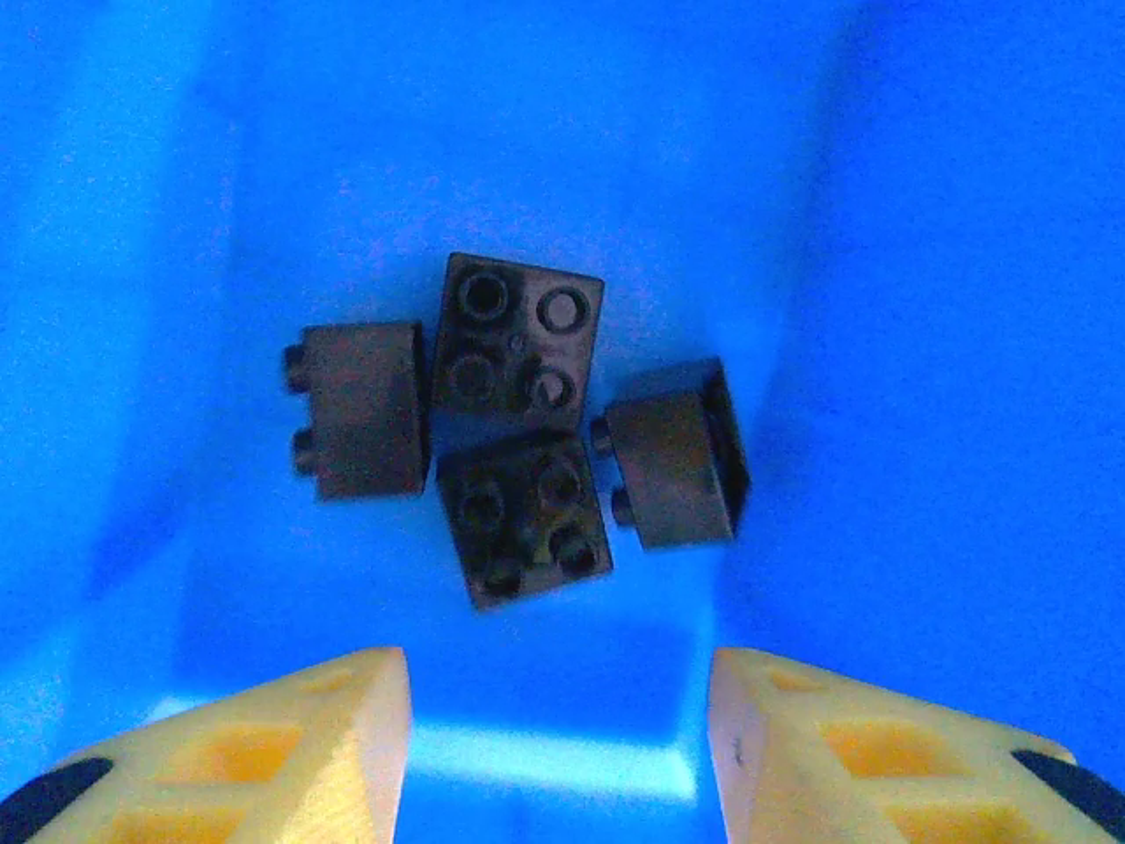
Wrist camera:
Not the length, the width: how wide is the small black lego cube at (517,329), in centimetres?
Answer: 3.2 centimetres.
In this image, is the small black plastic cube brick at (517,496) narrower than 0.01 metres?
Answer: No.
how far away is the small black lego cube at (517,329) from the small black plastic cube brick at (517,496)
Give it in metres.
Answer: 0.035 metres.
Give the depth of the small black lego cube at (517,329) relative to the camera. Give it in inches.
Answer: 5.5 inches.
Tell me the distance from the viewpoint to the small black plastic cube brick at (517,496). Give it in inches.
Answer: 5.8 inches.
